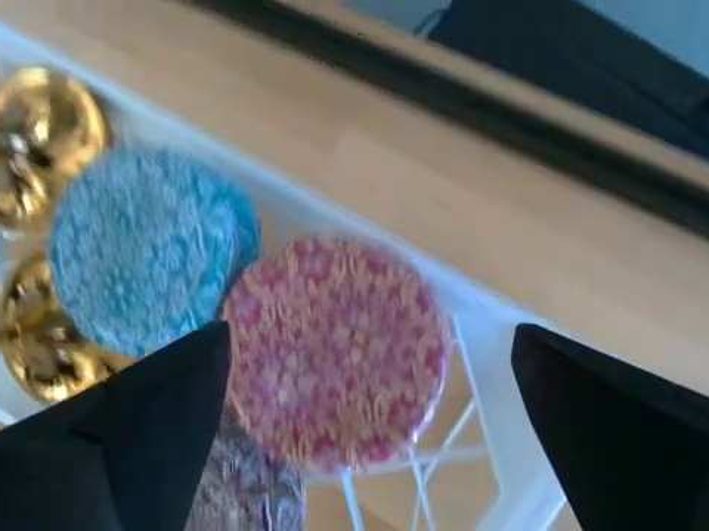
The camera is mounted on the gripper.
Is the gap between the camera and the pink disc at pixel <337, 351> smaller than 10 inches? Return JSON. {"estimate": true}
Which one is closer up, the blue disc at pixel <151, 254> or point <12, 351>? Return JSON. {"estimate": "blue disc at pixel <151, 254>"}
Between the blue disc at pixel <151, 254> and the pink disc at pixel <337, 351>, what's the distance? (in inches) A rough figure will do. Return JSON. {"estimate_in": 2}
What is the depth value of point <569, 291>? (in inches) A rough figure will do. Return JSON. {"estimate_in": 11}
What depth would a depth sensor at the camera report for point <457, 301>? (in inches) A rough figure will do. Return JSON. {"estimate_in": 6}
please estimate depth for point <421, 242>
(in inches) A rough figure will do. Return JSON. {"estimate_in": 12}
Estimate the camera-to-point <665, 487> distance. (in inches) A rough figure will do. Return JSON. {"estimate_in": 3}
